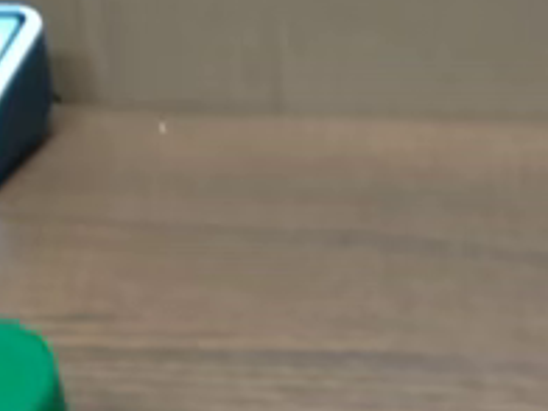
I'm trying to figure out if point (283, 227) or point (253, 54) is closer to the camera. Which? Point (283, 227)
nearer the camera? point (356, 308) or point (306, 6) Point (356, 308)
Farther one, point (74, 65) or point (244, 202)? Point (74, 65)
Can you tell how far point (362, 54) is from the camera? Around 0.631 metres
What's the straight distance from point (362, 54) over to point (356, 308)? Around 0.241 metres
